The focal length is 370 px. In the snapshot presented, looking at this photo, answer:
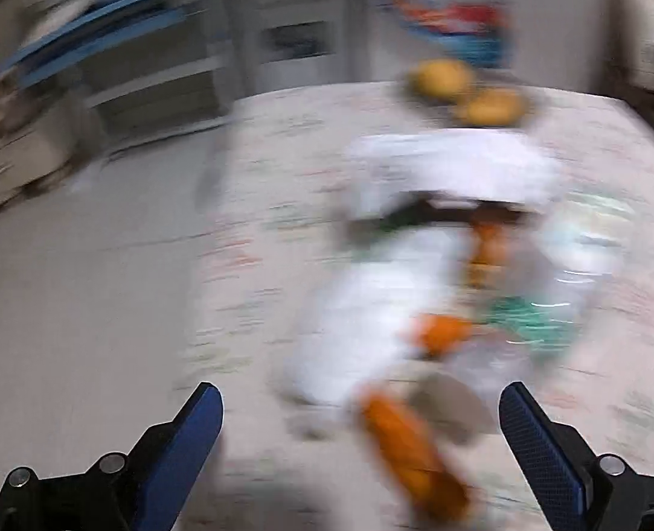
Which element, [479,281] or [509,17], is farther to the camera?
[509,17]

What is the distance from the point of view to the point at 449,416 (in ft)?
0.510

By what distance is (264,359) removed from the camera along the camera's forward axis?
0.610 feet

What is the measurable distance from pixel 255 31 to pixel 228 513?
118.5cm

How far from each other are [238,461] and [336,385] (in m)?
0.059

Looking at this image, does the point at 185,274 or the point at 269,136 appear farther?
the point at 185,274

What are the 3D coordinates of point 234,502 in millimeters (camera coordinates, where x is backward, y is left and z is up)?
(-138, 44, -105)

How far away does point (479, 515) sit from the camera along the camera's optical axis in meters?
0.124

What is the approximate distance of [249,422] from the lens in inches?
6.45

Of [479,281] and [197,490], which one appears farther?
[479,281]

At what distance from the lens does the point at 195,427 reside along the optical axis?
9.2 centimetres

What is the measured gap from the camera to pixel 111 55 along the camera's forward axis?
106.0 cm

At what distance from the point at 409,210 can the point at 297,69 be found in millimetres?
1076

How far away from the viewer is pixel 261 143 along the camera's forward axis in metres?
0.317

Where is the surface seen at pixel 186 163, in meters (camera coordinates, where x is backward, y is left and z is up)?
(-1.128, 0.461, 0.336)

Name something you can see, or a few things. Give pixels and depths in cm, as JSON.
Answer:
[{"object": "bottle", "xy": [560, 280], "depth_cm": 20.1}, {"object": "orange scrap", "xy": [415, 467], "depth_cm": 13.1}, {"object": "white paper", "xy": [361, 310], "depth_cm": 17.1}]

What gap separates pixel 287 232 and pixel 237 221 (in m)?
0.039

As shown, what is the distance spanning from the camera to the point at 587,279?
0.655 ft
